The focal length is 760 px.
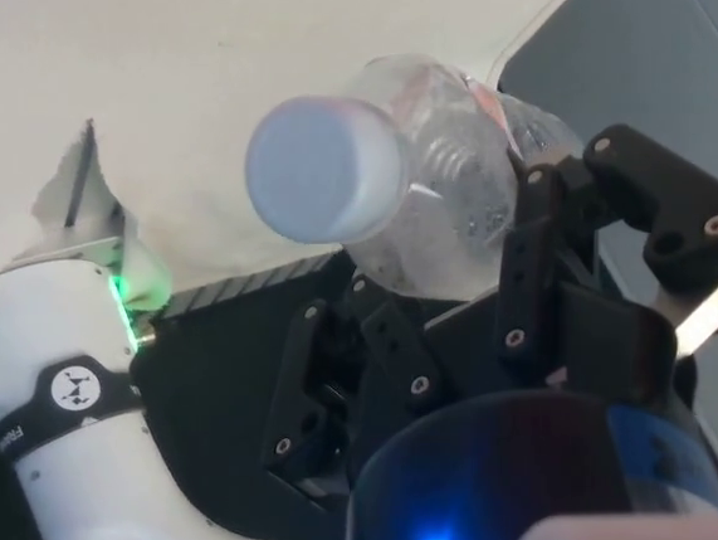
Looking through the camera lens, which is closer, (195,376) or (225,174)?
(225,174)

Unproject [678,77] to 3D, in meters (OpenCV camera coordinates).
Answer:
(0.540, -0.325, 1.303)

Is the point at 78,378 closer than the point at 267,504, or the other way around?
the point at 78,378

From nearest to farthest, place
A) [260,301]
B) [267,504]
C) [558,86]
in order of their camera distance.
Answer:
[267,504] < [260,301] < [558,86]

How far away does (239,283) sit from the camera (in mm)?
1053

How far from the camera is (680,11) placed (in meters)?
1.284

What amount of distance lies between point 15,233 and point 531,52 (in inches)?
47.30

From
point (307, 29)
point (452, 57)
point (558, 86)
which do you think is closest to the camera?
point (307, 29)

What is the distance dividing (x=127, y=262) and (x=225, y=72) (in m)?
0.234

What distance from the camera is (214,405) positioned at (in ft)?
3.452

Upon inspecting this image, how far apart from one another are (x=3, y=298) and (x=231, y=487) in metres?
0.493

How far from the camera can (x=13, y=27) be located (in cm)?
41.7

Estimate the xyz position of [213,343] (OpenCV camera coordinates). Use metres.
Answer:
(-0.205, 0.103, 1.076)

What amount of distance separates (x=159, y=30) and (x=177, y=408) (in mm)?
644

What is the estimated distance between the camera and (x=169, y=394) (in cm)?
101.3

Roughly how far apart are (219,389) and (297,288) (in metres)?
0.190

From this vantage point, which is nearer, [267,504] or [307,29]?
[307,29]

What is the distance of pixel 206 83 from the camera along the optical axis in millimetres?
553

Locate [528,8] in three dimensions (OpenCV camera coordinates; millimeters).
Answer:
(150, -230, 682)

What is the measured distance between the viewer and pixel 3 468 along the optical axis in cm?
65.3

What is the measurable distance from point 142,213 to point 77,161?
12.8cm

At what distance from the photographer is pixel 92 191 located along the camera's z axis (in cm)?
62.6

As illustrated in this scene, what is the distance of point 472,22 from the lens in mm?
655
